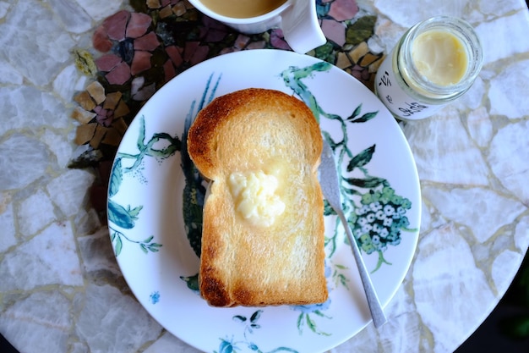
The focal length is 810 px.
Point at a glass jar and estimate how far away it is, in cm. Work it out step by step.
Position in the image: (429, 68)
Opposite edges: (386, 106), (473, 29)
Size in pixels = √((473 − 386)² + (106 − 29)²) = 116 px
Real size ≈ 7.8 cm
Depth = focal length × real size / size in pixels = 810 × 7.8 / 116 = 54.5 cm
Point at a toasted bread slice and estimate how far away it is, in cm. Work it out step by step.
Position in the image: (260, 201)
Opposite edges: (252, 89), (267, 304)
Size in pixels = √((267 − 252)² + (304 − 89)²) = 216 px
Real size ≈ 14.5 cm
Depth = focal length × real size / size in pixels = 810 × 14.5 / 216 = 54.4 cm
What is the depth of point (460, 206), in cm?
58.7
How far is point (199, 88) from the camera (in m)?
0.563
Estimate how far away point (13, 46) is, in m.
0.593
